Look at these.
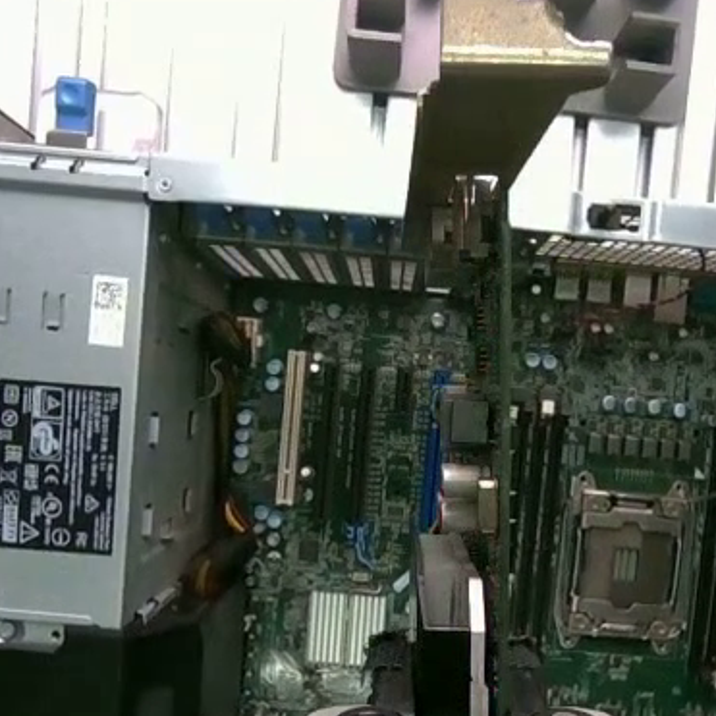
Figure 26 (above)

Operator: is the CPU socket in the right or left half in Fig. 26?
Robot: Right
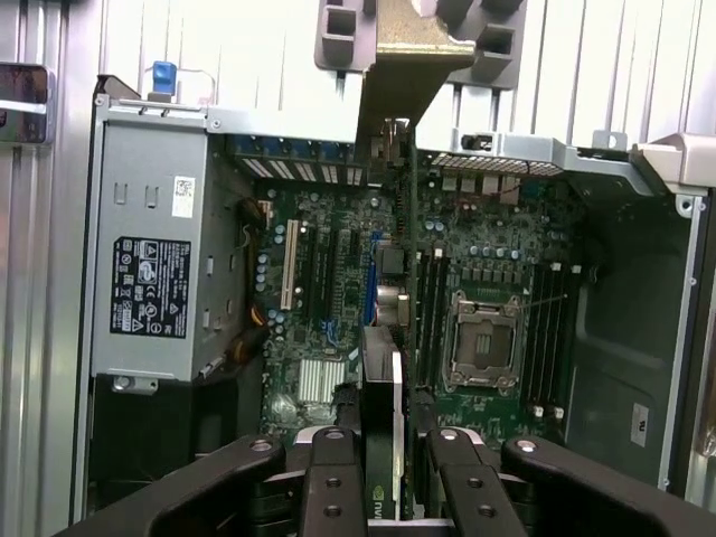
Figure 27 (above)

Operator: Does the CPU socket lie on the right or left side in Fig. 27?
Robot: Right
